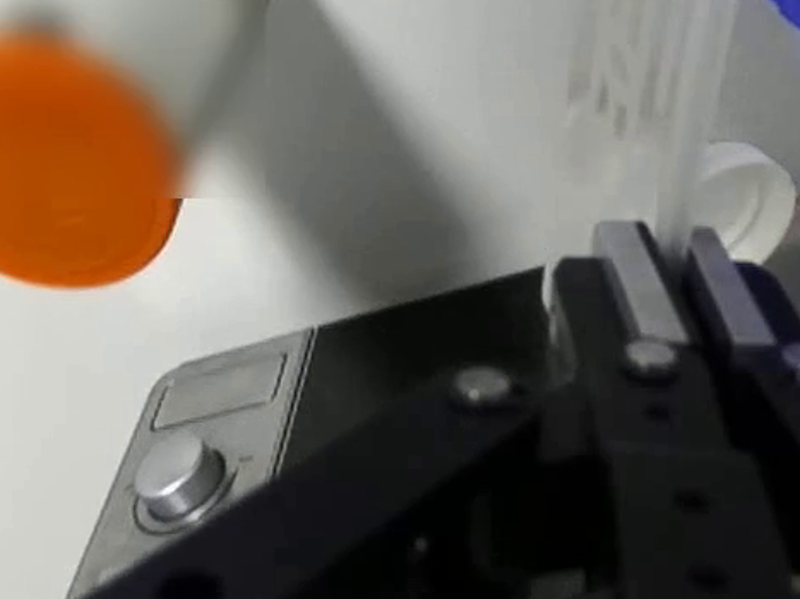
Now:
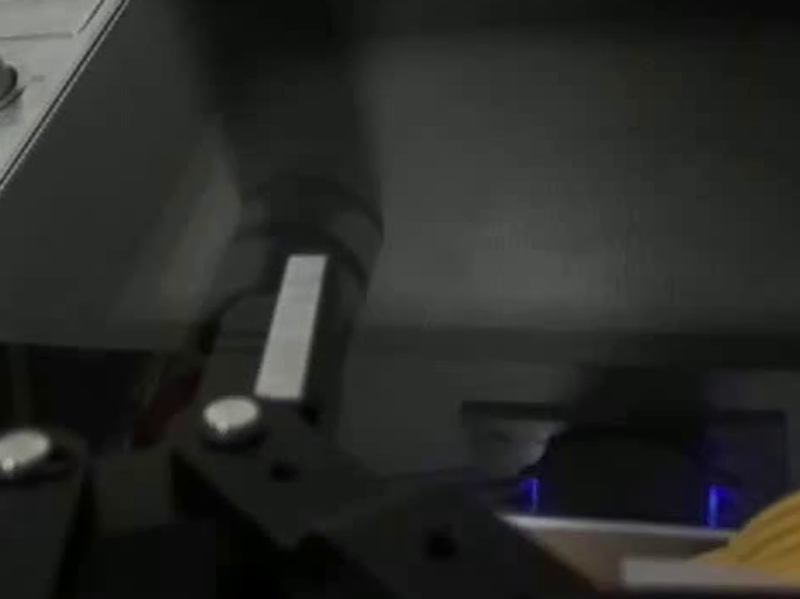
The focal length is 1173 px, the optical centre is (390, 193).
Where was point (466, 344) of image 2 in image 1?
out of view
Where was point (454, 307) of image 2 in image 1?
out of view
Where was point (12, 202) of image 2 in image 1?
out of view
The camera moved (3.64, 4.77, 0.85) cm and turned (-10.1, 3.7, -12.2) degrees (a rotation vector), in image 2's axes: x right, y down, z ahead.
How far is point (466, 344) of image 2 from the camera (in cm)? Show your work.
Same point in image 1: out of view, so can't triangulate
Depth by eye ≈ 28.9 cm
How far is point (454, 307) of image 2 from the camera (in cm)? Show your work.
Same point in image 1: out of view, so can't triangulate
Depth by eye ≈ 30.0 cm
